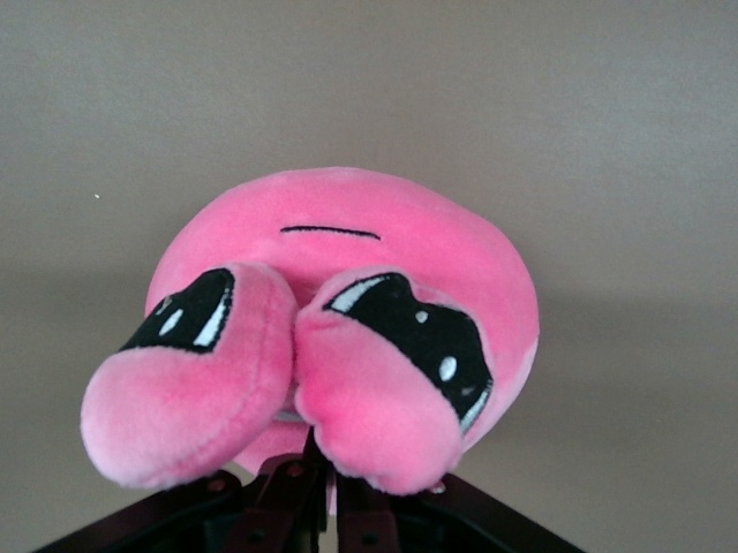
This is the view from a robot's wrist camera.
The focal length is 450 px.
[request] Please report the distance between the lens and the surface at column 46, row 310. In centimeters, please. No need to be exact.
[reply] 29
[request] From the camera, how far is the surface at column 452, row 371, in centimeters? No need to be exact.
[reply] 11
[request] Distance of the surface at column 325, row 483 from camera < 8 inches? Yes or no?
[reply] yes
